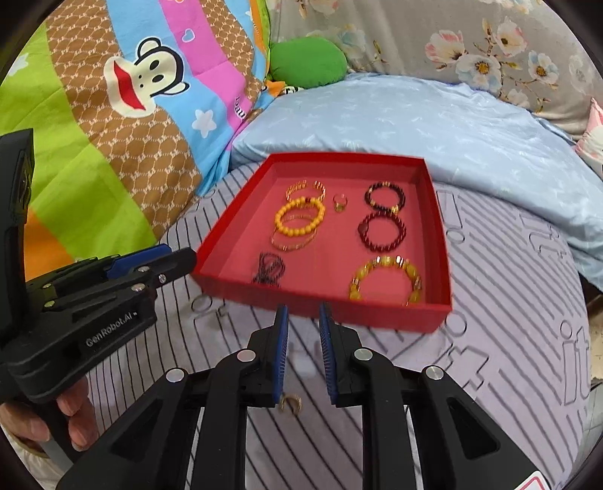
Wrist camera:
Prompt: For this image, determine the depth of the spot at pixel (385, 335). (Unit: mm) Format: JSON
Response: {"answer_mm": 188}

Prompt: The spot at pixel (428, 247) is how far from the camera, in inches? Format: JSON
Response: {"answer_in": 9.1}

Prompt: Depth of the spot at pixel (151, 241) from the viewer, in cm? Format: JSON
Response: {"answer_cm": 33.1}

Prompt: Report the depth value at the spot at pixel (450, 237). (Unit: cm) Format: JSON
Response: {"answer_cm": 24.3}

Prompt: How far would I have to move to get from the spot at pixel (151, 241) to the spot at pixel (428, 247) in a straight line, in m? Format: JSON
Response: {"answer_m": 0.403}

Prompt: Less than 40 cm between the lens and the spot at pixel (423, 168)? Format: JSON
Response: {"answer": true}

